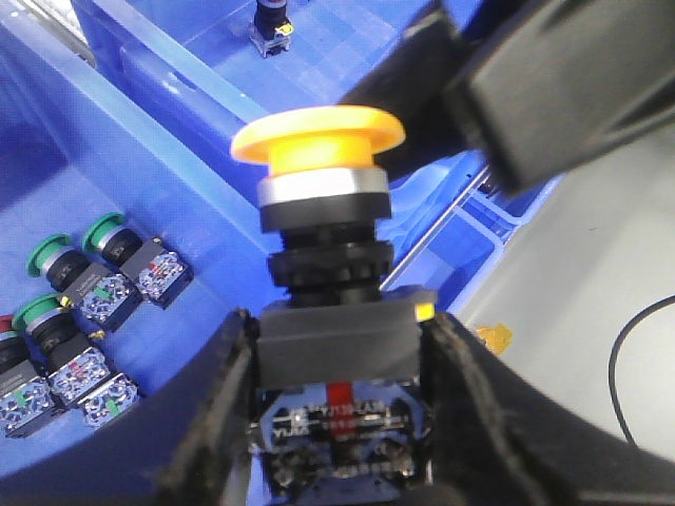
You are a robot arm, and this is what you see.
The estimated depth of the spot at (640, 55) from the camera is 83mm.
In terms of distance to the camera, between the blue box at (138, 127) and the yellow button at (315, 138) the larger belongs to the blue box.
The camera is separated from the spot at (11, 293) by 391mm.
